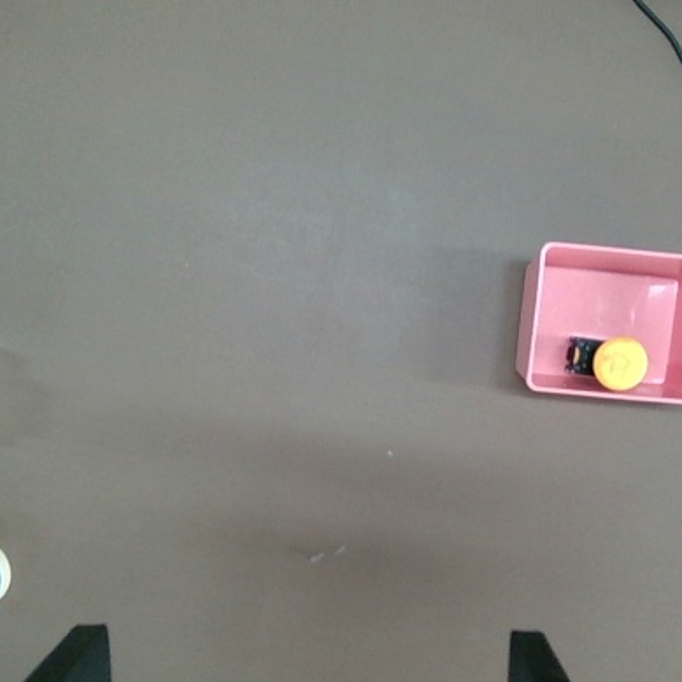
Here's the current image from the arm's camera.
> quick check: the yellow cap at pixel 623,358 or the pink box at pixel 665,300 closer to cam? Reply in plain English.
Out of the yellow cap at pixel 623,358 and the pink box at pixel 665,300, closest to the camera is the yellow cap.
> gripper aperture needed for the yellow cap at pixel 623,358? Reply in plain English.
The yellow cap at pixel 623,358 has a width of 4 cm.
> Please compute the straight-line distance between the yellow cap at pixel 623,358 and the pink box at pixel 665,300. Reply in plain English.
From the yellow cap at pixel 623,358 to the pink box at pixel 665,300 it is 11 cm.
